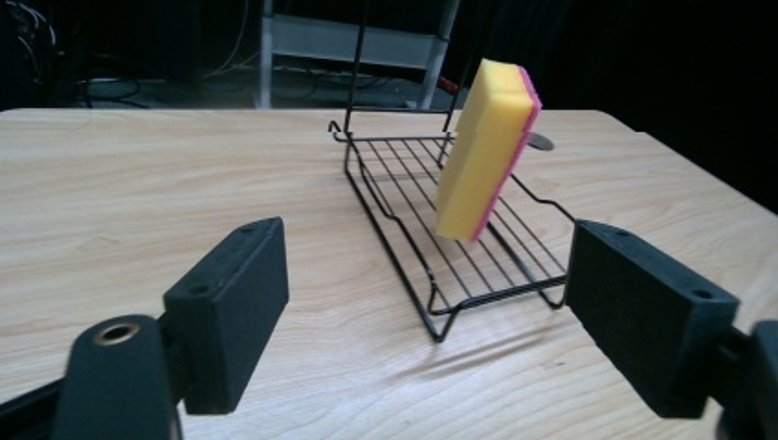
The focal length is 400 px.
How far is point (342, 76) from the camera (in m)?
2.151
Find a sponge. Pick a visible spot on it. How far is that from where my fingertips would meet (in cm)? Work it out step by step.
Where the fingertips would meet: pixel (423, 246), depth ≈ 11.4 cm
Sponge: pixel (487, 147), depth ≈ 23.8 cm
Ahead = object depth - fingertip depth = 23.8 - 11.4 = 12.4 cm
Right of the fingertips ≈ 4.9 cm
Down from the fingertips ≈ -5.1 cm
Total distance = √(ahead² + right² + down²) = √(12.4² + 4.9² + (-5.1)²) = 14.3 cm
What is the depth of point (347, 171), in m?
0.371
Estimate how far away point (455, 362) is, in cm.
25.2
